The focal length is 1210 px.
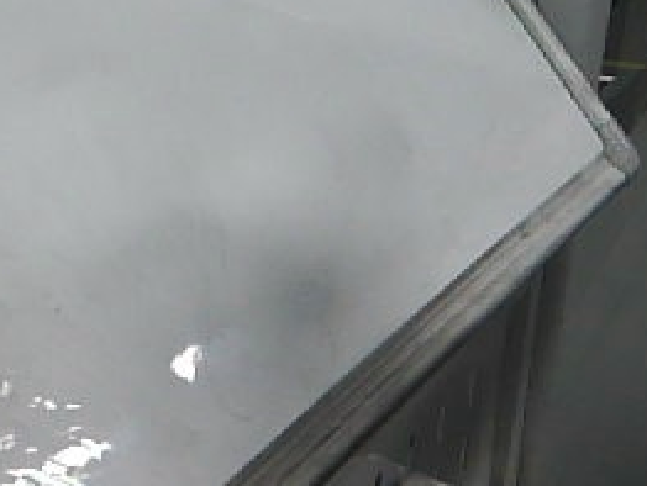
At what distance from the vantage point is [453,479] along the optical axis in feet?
2.241

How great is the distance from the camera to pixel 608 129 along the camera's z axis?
25.45 inches

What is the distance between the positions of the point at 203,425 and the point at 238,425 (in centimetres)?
1.4

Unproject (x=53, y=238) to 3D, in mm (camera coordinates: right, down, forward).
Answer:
(-79, -1, 352)

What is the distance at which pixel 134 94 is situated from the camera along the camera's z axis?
0.404 m

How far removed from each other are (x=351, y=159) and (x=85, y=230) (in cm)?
14.6

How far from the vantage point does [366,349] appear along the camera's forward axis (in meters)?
0.435

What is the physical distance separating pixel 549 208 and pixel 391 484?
0.154 meters

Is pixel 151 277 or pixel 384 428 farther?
pixel 384 428

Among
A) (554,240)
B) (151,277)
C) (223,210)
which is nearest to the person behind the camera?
(151,277)

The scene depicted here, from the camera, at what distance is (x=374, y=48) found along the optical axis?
1.721ft

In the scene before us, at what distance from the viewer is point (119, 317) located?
35.8cm

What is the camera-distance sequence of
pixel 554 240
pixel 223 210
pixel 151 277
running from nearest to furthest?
pixel 151 277, pixel 223 210, pixel 554 240

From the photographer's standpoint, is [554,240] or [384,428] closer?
[384,428]

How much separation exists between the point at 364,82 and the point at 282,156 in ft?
0.249

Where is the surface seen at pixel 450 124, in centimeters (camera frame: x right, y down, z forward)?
(5.5, -5.2, 54.3)

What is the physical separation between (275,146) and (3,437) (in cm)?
17.5

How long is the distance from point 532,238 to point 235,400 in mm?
216

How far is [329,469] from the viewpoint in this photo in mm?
388

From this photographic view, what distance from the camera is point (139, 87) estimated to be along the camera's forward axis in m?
0.408

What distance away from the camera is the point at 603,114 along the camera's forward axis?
0.647 m

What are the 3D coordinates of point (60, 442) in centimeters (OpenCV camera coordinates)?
(-7.1, 5.4, 32.2)
